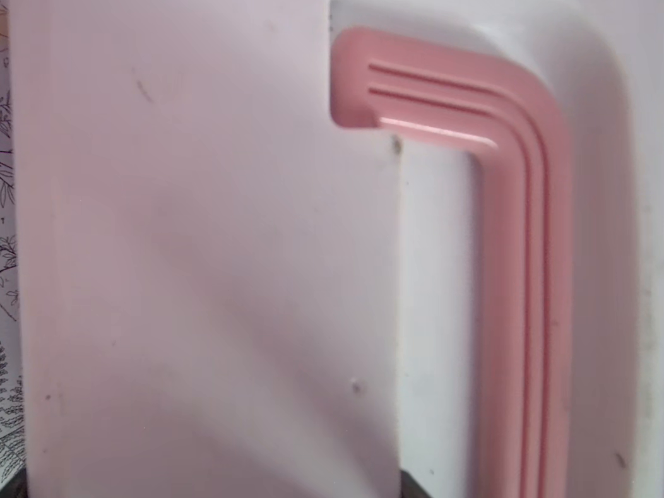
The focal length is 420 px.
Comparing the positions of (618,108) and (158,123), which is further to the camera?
(618,108)

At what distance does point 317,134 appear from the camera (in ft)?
0.257

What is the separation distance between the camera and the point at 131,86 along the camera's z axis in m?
0.064

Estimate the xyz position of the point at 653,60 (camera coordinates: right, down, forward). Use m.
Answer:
(0.063, -0.036, 0.110)

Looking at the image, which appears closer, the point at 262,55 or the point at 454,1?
the point at 262,55

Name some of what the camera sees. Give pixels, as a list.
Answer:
- pink handle (524, 245)

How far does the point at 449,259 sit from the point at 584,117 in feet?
0.130

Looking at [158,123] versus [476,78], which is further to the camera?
[476,78]

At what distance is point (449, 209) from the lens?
0.105 metres

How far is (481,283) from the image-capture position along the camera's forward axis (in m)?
0.111

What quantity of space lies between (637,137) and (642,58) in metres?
0.016

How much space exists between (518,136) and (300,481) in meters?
0.081

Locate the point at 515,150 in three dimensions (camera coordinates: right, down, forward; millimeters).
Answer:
(36, -19, 104)

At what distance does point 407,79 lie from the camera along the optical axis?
0.091m

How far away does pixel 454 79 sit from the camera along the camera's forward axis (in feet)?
0.313

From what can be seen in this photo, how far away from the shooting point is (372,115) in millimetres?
87

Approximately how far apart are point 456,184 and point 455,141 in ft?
0.033

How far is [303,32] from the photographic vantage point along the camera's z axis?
0.077m
